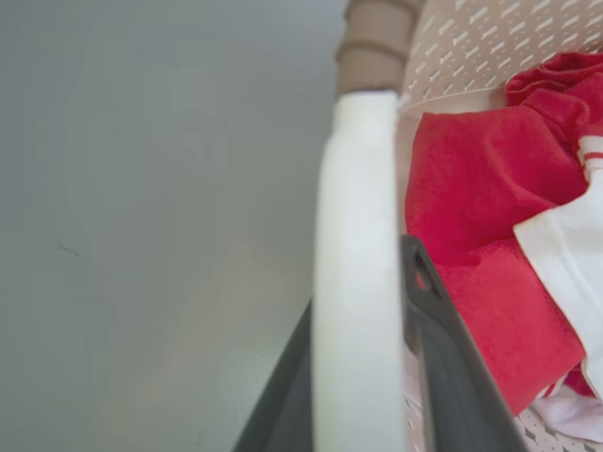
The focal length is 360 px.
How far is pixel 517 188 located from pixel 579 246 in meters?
0.033

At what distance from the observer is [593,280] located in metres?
0.120

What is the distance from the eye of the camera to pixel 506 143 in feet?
0.410

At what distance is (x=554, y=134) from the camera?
12.7cm

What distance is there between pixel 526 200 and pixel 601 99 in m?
0.058

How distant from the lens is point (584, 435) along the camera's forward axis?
0.489 feet

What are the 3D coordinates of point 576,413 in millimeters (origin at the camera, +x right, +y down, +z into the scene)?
(133, 92, 151)

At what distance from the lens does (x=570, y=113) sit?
0.128 metres

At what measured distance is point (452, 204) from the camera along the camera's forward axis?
0.446 ft

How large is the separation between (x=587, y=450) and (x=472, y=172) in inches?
5.86

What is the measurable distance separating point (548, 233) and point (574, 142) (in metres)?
0.039

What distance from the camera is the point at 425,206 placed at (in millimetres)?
142

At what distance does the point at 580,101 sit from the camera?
126mm

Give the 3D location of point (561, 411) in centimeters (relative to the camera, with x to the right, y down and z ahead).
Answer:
(12.4, 9.0, 15.1)

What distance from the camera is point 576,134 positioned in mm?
122

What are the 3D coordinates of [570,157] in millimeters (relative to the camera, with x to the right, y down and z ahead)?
(101, -26, 120)
